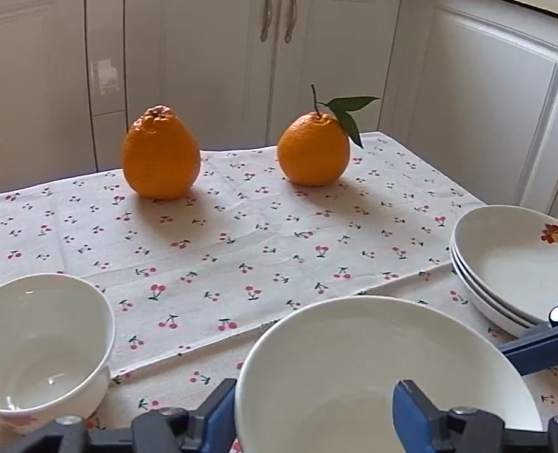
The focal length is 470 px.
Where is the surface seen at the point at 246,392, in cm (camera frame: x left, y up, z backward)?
(1.1, -5.3, -14.4)

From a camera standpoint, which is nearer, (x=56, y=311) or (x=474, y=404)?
(x=474, y=404)

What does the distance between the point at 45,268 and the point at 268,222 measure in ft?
0.707

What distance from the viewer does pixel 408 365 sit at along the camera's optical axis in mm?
183

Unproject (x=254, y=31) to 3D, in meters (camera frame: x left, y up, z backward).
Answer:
(0.068, 0.490, -1.103)

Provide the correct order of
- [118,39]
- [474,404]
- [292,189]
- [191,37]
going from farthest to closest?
1. [191,37]
2. [118,39]
3. [292,189]
4. [474,404]

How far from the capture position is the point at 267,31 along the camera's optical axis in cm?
111.8

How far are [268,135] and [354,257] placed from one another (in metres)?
0.922

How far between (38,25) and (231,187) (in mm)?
711

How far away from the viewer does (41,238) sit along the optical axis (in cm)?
41.0

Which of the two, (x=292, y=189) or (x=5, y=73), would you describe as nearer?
(x=292, y=189)

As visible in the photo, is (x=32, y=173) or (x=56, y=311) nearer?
(x=56, y=311)

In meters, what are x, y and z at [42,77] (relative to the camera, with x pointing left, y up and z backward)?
(0.535, 0.346, -0.923)

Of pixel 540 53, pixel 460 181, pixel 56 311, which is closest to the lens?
pixel 56 311

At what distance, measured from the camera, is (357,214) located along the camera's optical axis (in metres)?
0.489

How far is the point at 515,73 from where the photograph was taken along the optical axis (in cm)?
93.7

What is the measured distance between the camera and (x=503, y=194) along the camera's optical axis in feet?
3.447

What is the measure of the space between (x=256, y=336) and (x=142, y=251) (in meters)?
0.143

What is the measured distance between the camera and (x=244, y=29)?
109.1 cm

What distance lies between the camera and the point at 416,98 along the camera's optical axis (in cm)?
127.1

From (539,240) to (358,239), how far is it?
191 millimetres

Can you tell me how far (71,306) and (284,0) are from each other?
102.6cm

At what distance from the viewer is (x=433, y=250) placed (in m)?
0.444
